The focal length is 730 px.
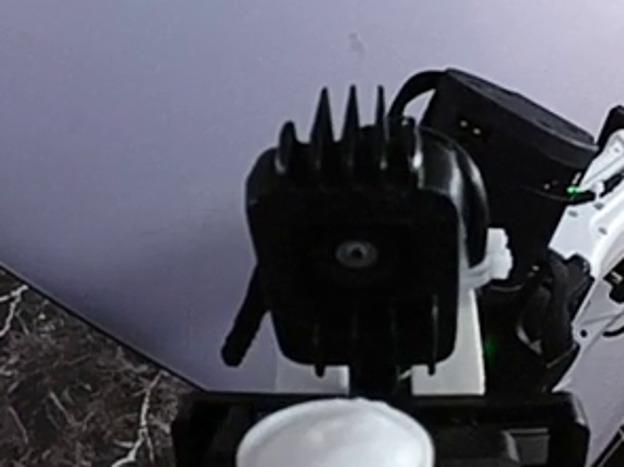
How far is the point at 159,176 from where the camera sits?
785 mm

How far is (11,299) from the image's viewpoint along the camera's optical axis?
71.1cm

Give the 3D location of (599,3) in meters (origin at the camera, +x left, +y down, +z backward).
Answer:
(-0.299, -0.232, -0.684)

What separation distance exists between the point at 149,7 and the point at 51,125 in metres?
0.178

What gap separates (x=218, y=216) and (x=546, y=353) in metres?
0.554

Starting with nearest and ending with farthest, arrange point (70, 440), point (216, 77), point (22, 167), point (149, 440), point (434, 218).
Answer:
point (434, 218)
point (70, 440)
point (149, 440)
point (216, 77)
point (22, 167)

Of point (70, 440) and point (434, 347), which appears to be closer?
point (434, 347)

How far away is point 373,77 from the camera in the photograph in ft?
2.397

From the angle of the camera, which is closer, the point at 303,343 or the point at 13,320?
the point at 303,343

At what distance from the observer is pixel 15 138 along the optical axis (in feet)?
2.607

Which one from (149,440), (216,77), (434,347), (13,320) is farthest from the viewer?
(216,77)

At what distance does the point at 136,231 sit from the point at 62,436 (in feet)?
0.943

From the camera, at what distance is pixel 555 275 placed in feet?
0.962

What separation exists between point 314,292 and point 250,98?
64.1 centimetres

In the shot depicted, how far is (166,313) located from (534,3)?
530 mm

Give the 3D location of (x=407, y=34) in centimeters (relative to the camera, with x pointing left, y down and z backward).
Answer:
(-9.8, -20.1, -71.6)

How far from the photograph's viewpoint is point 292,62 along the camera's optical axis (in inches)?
29.00

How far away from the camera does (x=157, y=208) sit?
795mm

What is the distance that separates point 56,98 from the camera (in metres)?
0.776

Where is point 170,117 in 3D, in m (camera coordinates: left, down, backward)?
(0.153, -0.124, -0.766)

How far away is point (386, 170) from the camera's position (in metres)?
0.115

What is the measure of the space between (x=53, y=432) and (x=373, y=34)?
0.489 meters
